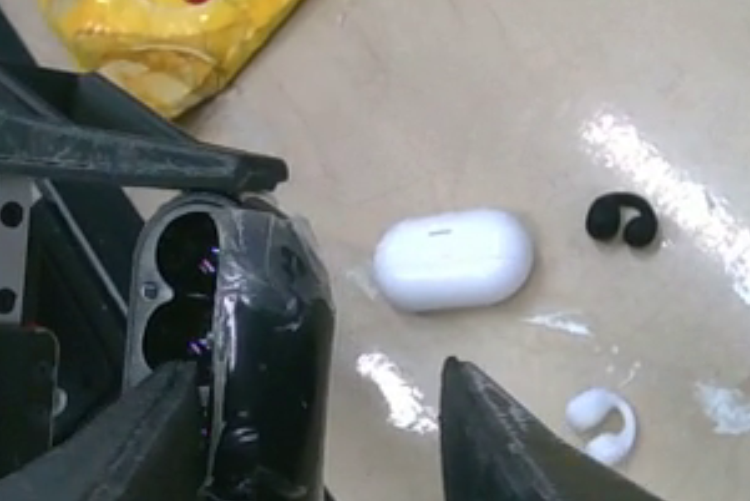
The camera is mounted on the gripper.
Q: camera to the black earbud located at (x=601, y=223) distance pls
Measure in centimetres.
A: 37.7 centimetres
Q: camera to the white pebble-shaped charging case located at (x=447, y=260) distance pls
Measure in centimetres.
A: 39.0 centimetres
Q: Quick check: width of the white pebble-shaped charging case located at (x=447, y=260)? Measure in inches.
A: 1.5 inches
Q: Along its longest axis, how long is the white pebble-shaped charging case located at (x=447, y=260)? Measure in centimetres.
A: 6.4 centimetres
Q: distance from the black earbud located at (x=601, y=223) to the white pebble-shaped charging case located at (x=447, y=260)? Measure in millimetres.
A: 61 millimetres
